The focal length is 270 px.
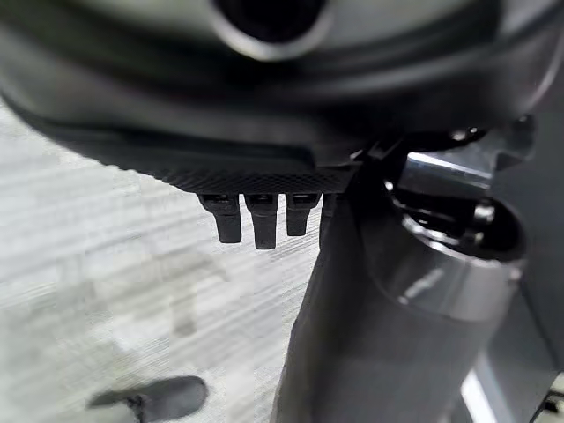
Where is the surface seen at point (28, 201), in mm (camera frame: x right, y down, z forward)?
(-511, -41, 509)

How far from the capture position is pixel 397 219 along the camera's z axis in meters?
0.063

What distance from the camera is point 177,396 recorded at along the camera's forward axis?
543 millimetres

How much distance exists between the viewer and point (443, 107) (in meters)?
0.052

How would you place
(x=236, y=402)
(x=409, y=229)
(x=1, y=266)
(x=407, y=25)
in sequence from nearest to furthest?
(x=407, y=25) → (x=409, y=229) → (x=1, y=266) → (x=236, y=402)

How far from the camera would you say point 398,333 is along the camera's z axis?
68 millimetres

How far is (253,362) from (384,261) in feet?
2.111

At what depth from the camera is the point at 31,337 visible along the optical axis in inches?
18.62

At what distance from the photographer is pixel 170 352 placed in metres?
0.553

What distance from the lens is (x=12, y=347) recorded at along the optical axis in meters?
0.460

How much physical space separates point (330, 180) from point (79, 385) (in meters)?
0.650

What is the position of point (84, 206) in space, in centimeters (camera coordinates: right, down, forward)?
(-42.7, -3.3, 54.3)

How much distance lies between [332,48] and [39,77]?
5.3 centimetres

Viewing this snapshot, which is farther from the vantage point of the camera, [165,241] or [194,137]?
[165,241]

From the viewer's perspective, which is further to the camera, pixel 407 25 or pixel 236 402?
pixel 236 402

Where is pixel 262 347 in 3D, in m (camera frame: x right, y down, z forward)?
(-0.078, 0.293, 0.630)

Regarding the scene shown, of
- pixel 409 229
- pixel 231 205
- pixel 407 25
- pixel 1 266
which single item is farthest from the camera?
pixel 1 266

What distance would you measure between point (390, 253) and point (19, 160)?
730 millimetres

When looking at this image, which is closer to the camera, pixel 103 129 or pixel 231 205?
pixel 103 129

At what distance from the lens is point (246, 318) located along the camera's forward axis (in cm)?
62.8

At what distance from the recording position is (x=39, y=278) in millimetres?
493

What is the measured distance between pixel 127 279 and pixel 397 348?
0.609 m

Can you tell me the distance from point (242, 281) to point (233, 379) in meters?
0.210
